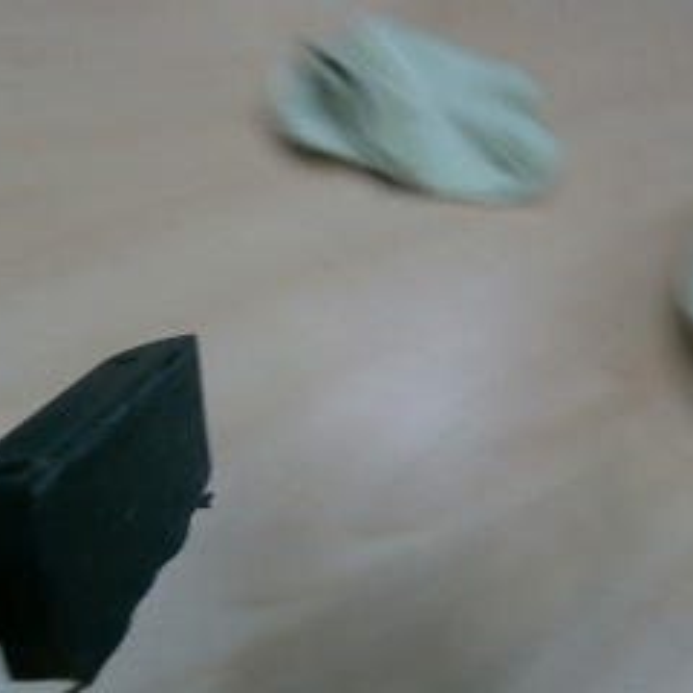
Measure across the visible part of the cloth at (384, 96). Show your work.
Actual size: about 10.5 cm
Edges: (290, 62), (555, 160)
Size in the image = sqrt((555 - 290)^2 + (160 - 62)^2) = 283 px
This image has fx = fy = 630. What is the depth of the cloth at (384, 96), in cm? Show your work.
Distance = focal length * actual size / size in the image = 630 * 10.5 / 283 = 23.4 cm
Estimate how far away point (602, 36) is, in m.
0.371
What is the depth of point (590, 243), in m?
0.225
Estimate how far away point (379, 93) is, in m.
0.227
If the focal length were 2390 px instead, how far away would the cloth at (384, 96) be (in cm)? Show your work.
Distance = focal length * actual size / size in the image = 2390 * 10.5 / 283 = 88.7 cm
